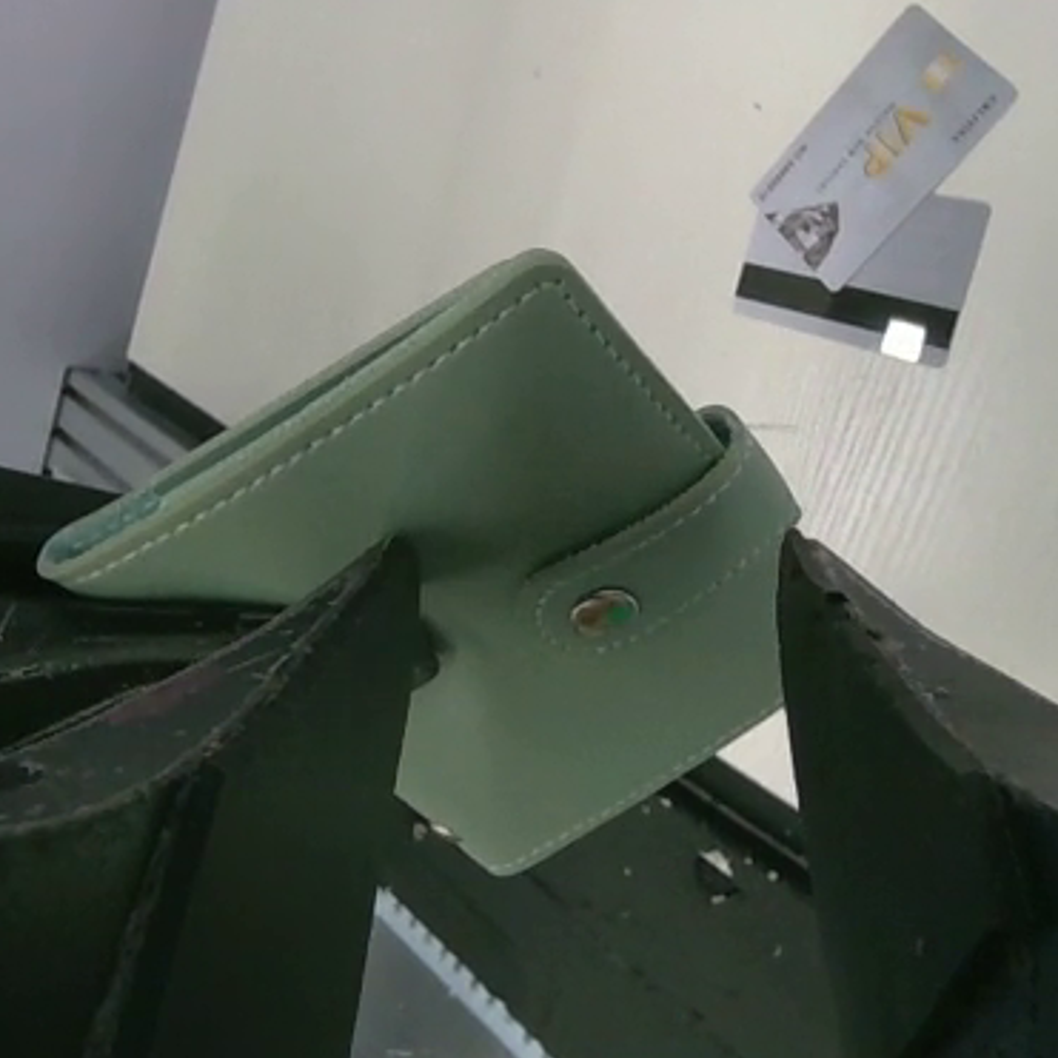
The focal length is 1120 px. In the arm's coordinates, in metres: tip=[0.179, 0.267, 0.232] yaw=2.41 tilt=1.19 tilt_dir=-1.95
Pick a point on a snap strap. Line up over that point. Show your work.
Snap strap: at (640, 588)
Spot straight below the gripper: (622, 565)
Gap right in the image ≈ -0.002 m
Gap up in the image ≈ -0.003 m
Image right, in the arm's axes = (cos(yaw), sin(yaw)) = (cos(2.41), sin(2.41)) = (-0.744, 0.668)
Image up, in the arm's axes = (-sin(yaw), cos(yaw)) = (-0.668, -0.744)
Move = gap right × image right + gap up × image up = -0.002 × (-0.744, 0.668) + (-0.003) × (-0.668, -0.744) = (0.003, 0.001) m
New position = tip + move = (0.179, 0.267) + (0.003, 0.001) = (0.182, 0.268) m
Length of the move = √(0.003² + 0.001²) = 0.003 m
Lined up already (within 0.02 m)? 0.003 < 0.02, so yes
